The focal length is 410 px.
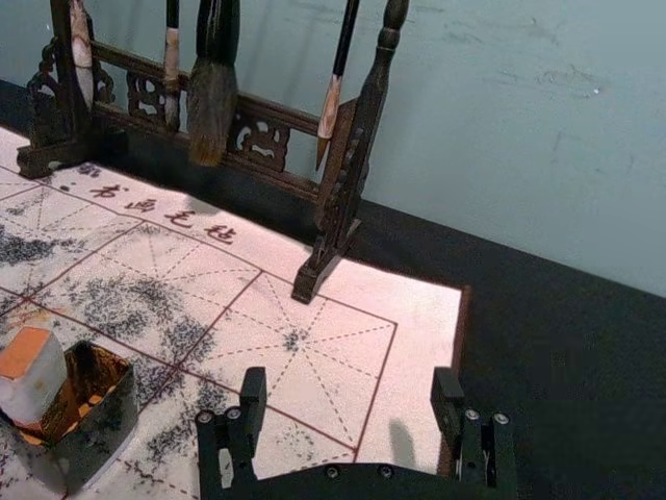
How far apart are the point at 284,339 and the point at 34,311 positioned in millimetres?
138

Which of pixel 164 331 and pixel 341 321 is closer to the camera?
pixel 164 331

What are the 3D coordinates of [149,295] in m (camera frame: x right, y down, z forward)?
(-0.111, 0.028, 0.250)

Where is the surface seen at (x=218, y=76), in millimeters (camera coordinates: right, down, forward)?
(-69, -107, 251)

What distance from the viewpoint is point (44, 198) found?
0.310 m

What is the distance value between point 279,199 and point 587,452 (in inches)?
11.33

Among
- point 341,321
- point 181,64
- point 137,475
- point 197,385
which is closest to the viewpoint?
point 137,475

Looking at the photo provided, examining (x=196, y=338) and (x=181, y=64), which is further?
(x=181, y=64)

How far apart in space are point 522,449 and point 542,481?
17mm

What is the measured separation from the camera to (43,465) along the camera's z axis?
142 millimetres

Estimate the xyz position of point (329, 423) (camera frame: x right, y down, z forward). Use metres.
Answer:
(-0.001, 0.086, 0.204)

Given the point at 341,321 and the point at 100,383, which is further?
the point at 341,321

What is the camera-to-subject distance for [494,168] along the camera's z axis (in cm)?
37.0

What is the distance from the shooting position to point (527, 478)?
197 mm

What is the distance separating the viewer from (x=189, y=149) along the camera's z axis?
281mm

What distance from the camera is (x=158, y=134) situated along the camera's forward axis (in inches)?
12.53

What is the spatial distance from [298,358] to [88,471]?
0.109 metres

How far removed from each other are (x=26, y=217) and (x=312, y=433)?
0.252 meters

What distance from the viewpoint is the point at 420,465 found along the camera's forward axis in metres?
0.196

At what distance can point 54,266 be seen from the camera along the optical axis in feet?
0.830

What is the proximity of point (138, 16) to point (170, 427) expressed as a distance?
40.3cm

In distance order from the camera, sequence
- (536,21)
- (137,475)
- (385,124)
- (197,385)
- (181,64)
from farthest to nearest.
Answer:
(181,64) > (385,124) > (536,21) > (197,385) > (137,475)

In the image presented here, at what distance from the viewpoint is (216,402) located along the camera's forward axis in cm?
20.0
